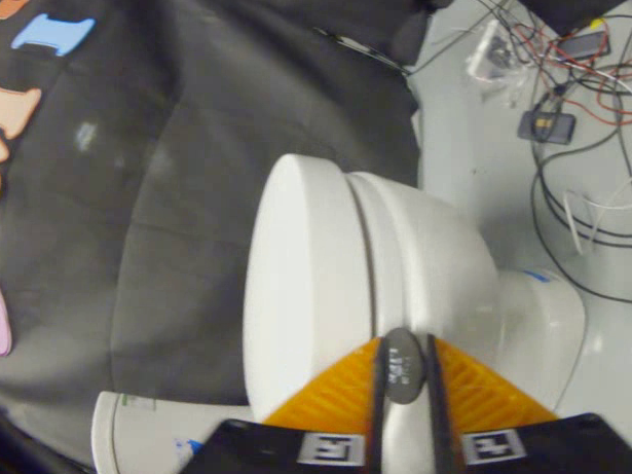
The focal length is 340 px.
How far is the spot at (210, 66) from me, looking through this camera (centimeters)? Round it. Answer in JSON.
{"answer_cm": 72}
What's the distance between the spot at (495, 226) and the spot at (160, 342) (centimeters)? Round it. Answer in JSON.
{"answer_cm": 75}
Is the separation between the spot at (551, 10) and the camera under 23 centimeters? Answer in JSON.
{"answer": false}
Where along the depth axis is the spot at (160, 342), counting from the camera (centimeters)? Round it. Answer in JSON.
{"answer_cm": 65}
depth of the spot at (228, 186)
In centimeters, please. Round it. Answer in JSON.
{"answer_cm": 74}
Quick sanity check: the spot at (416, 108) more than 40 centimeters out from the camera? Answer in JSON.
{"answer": true}
